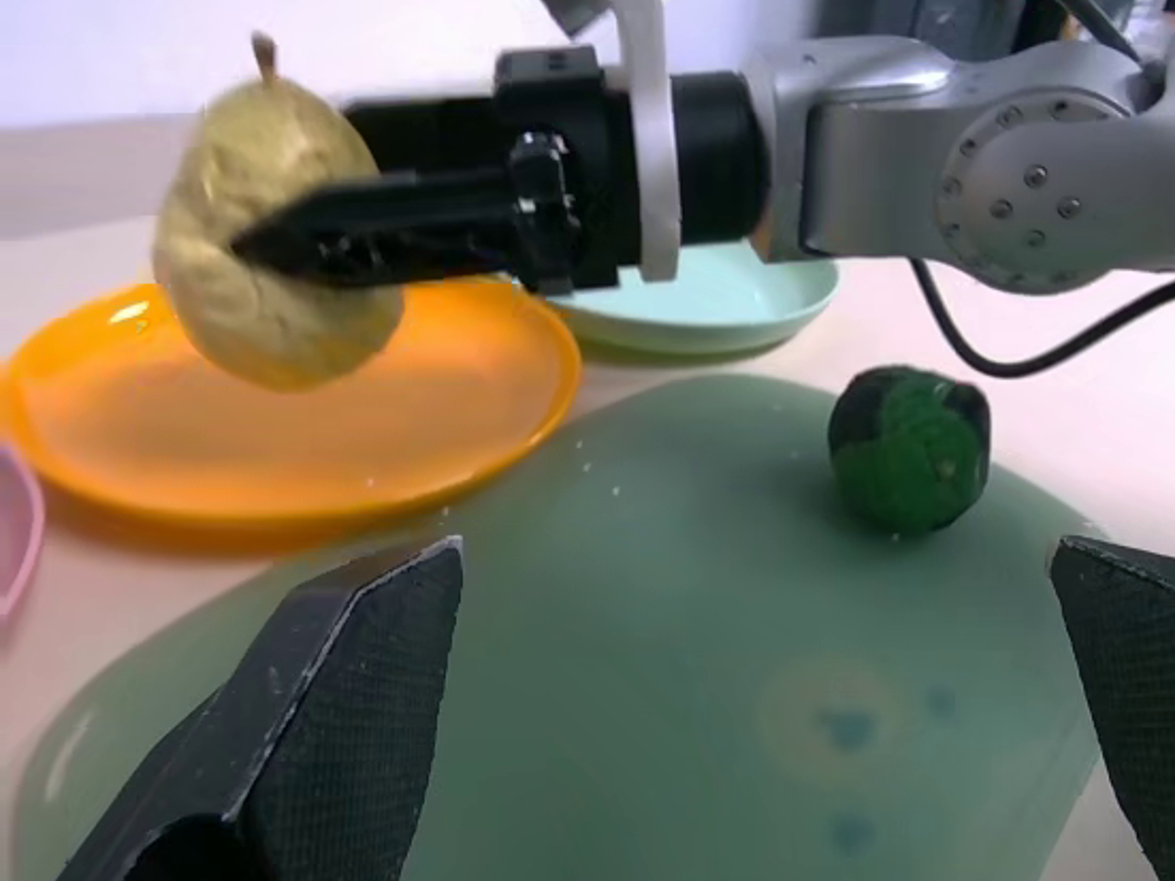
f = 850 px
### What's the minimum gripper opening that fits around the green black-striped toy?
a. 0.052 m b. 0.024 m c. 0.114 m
a

